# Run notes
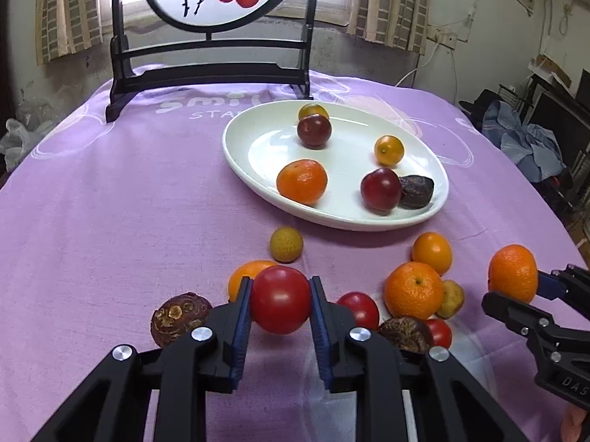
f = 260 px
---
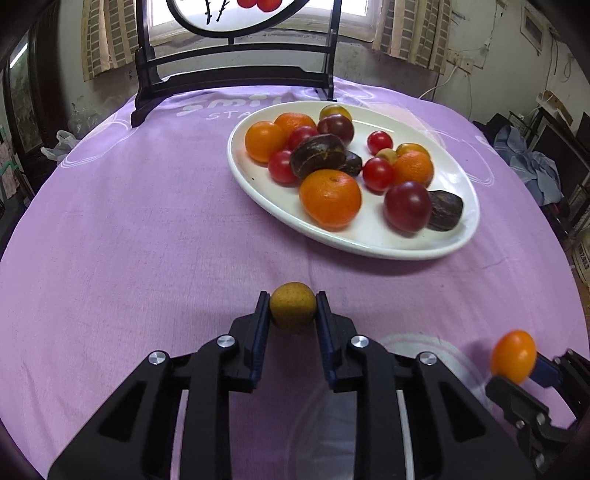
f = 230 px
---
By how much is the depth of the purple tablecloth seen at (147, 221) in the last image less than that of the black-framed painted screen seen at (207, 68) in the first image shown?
9.3 in
